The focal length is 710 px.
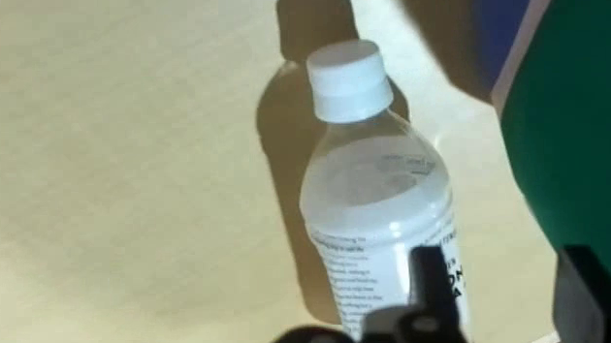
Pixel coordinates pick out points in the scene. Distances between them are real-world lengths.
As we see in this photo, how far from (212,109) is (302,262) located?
4.27 inches

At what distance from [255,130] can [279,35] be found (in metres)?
0.048

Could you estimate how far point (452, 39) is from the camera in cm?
32.1

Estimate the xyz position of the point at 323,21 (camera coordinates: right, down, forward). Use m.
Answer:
(0.008, -0.063, 0.307)

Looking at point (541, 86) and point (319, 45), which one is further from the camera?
point (319, 45)

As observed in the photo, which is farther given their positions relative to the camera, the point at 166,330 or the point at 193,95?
the point at 166,330

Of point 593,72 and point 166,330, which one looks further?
point 166,330

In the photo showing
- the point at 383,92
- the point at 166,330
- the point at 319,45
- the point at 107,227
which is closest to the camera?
the point at 383,92

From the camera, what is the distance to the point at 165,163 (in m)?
0.338

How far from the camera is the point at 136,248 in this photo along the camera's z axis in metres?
0.366

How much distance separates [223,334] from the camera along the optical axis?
0.416 metres

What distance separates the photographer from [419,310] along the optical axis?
12.9 cm

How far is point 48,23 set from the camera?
0.292 meters

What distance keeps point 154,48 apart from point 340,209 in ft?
0.345

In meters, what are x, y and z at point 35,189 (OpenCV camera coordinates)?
(-0.121, 0.009, 0.336)

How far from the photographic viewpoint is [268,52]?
0.312 m

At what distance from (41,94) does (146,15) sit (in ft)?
0.186

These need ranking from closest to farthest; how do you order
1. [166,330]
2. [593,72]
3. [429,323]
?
[429,323], [593,72], [166,330]

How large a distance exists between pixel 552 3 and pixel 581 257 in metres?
0.128

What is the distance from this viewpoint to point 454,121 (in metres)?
0.348

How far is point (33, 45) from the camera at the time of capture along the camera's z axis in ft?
0.970

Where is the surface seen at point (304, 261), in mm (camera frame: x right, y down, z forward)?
(0, 49, 390)
